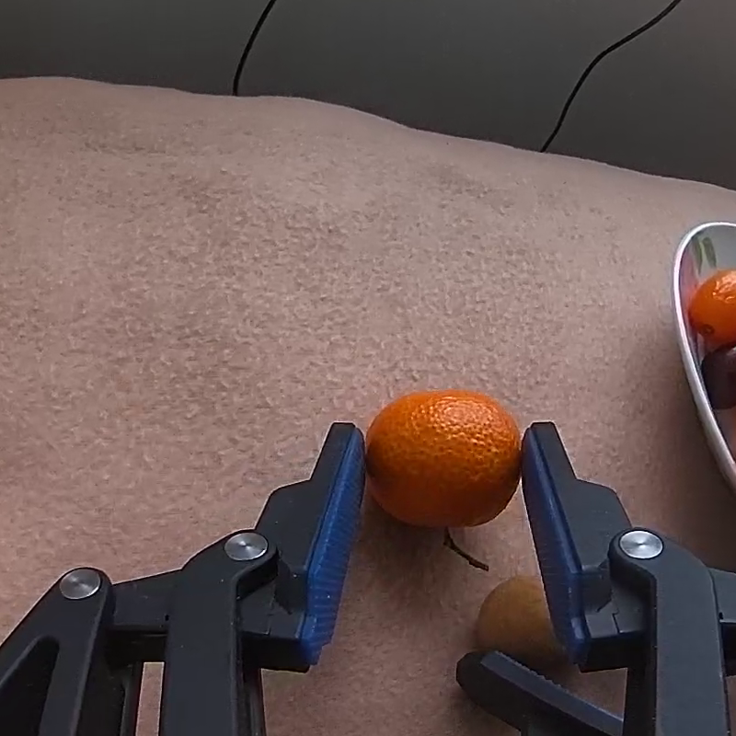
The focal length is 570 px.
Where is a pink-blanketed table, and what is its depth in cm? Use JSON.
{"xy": [86, 281], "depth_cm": 13.3}
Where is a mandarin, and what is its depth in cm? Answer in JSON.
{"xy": [444, 457], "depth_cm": 11.3}
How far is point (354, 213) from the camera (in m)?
0.188
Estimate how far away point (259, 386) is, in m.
0.138
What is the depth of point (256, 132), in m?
0.193
